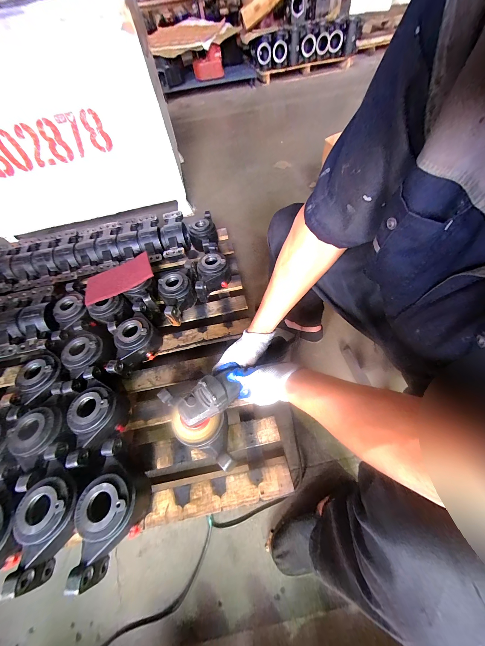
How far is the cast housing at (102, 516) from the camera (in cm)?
44.8
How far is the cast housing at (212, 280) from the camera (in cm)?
77.6
